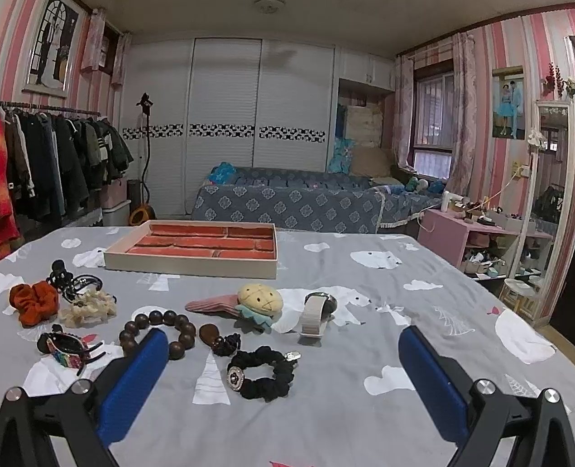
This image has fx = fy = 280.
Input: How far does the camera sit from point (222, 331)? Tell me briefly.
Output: Roughly 1.1ft.
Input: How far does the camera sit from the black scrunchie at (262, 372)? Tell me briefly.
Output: Roughly 0.8ft.
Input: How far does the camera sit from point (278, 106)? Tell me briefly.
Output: Roughly 11.6ft.
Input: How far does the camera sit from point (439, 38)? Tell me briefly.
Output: Roughly 7.9ft.
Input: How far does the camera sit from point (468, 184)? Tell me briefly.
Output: Roughly 7.5ft.
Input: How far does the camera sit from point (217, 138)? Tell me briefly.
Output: Roughly 11.6ft.
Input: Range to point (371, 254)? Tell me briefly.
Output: Approximately 2.0ft.
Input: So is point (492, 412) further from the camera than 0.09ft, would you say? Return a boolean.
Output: True
